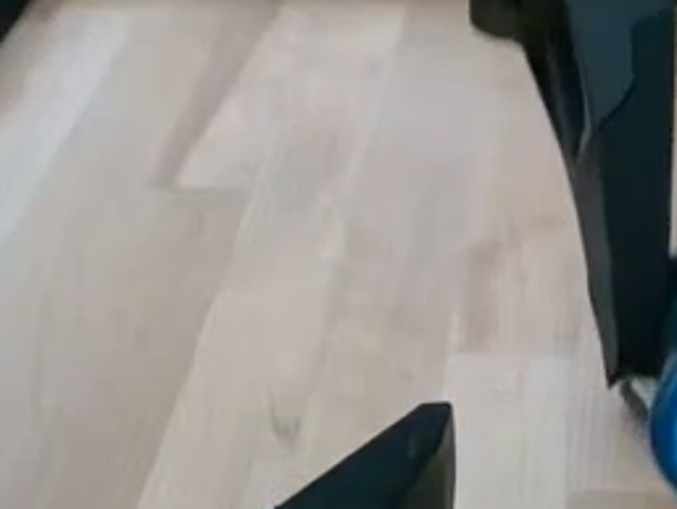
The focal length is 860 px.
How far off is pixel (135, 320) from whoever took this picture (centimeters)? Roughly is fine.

35 cm.

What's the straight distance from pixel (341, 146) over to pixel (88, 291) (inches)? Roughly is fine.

5 in.

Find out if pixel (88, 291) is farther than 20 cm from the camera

Yes.

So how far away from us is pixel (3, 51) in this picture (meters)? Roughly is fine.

0.48 m.

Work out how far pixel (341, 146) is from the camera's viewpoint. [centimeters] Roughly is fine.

39 cm.

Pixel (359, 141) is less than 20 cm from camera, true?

No.

